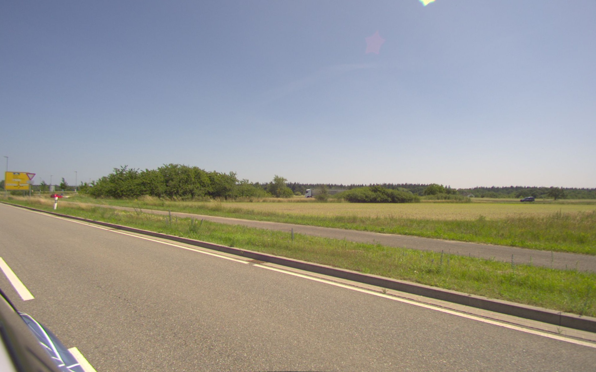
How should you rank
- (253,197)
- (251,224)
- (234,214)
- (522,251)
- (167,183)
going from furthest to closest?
(253,197), (167,183), (234,214), (251,224), (522,251)

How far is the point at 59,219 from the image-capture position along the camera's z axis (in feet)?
56.8

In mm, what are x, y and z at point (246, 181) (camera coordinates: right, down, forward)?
(-12080, -972, 78968)

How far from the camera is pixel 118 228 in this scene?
13092mm

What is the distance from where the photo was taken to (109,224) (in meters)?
13.8

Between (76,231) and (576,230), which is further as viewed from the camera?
(76,231)

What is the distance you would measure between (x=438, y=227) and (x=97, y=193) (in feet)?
219

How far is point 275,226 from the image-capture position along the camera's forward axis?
14049mm

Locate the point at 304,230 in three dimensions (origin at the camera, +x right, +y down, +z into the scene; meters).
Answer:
(0.47, 1.77, 12.37)

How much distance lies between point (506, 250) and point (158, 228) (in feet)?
39.5

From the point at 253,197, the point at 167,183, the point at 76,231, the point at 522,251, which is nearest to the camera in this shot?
the point at 522,251

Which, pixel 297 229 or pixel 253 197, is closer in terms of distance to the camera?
pixel 297 229

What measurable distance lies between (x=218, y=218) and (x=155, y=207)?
1241 centimetres

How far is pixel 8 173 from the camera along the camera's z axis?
52733mm

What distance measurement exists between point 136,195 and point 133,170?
690 cm

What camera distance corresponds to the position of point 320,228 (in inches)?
514

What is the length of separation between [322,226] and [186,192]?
59597 mm

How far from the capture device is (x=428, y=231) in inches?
450

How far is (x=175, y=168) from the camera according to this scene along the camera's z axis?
7240 cm

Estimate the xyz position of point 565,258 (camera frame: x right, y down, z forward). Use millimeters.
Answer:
(6490, 1695, 7381)

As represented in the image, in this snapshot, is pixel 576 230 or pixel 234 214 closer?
pixel 576 230

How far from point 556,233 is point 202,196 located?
66246mm

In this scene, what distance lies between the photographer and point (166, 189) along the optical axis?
67.4 m
